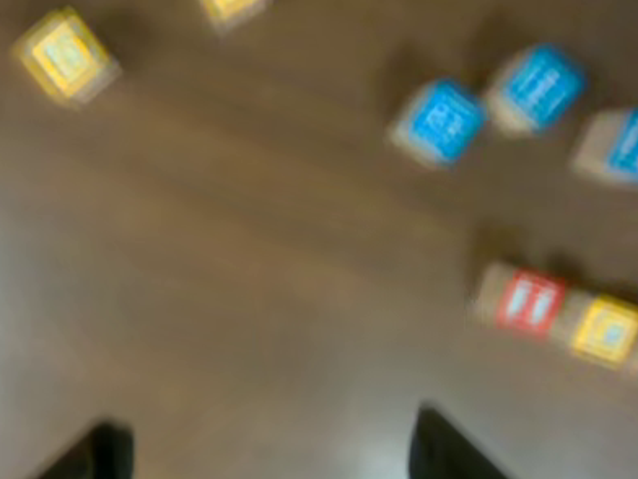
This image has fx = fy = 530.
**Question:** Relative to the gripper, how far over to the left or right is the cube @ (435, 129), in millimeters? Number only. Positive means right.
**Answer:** +96

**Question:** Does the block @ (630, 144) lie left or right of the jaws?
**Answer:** right

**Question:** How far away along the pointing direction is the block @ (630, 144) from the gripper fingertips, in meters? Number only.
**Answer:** 0.20

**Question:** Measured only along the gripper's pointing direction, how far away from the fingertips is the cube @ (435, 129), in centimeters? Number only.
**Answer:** 21

